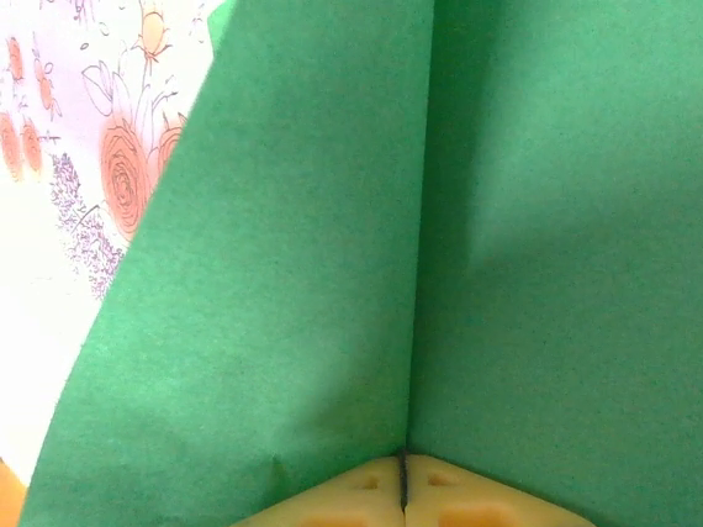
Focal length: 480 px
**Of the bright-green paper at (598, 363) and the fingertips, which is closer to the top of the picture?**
the bright-green paper at (598, 363)

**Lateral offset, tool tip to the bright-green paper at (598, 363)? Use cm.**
2.6 right

